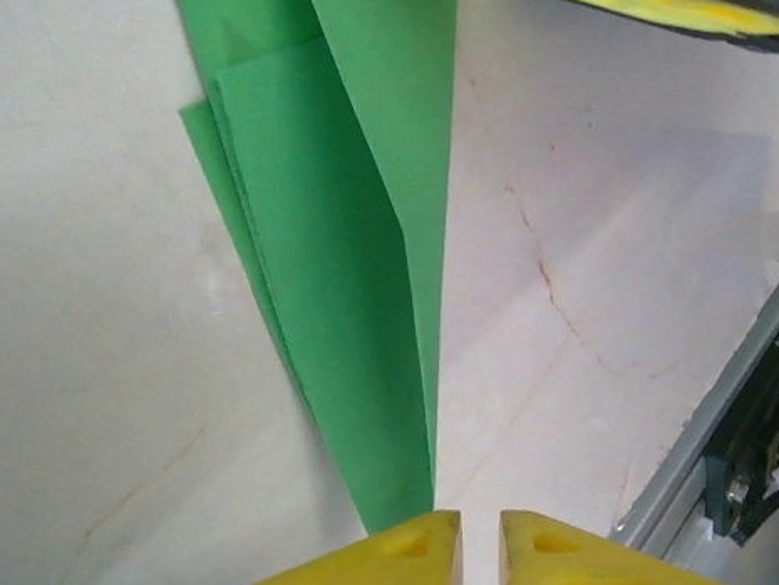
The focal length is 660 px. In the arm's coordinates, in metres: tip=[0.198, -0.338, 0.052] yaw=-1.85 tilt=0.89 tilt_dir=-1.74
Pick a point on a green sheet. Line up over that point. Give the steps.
Green sheet: pixel (322, 36)
Where the gripper would land: (327, 459)
Error right in the image ≈ 0.006 m
Error up in the image ≈ 0.068 m
Image right, in the arm's axes = (cos(yaw), sin(yaw)) = (cos(-1.85), sin(-1.85)) = (-0.276, -0.961)
Image up, in the arm's axes = (-sin(yaw), cos(yaw)) = (0.961, -0.276)
Move = error right × image right + error up × image up = 0.006 × (-0.276, -0.961) + 0.068 × (0.961, -0.276) = (0.064, -0.025) m
Target = tip + move = (0.198, -0.338) + (0.064, -0.025) = (0.262, -0.363) m
Distance to move = √(0.064² + (-0.025)²) = 0.069 m
Already lined up (within 0.02 m)? 0.069 ≥ 0.02, so no
